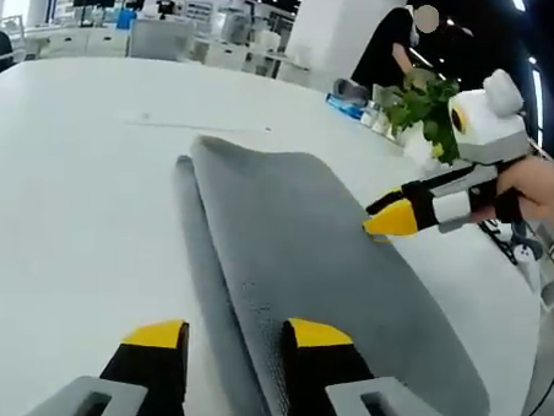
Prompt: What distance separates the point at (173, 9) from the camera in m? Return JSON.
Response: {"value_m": 3.940}

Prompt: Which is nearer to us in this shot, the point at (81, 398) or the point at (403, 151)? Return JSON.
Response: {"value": "point at (81, 398)"}

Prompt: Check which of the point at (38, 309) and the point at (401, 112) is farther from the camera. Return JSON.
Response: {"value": "point at (401, 112)"}

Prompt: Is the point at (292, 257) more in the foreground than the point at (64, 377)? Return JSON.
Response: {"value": false}

